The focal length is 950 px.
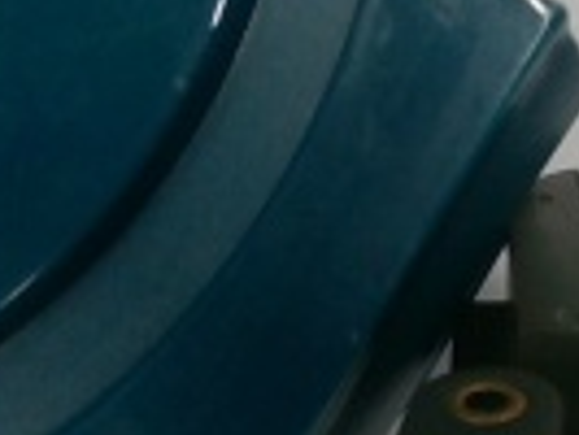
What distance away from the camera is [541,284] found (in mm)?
81

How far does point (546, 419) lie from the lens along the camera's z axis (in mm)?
66

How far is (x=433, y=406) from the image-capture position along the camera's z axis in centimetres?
6.9

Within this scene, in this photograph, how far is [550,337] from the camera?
0.243 feet

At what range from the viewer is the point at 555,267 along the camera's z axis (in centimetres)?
8.4
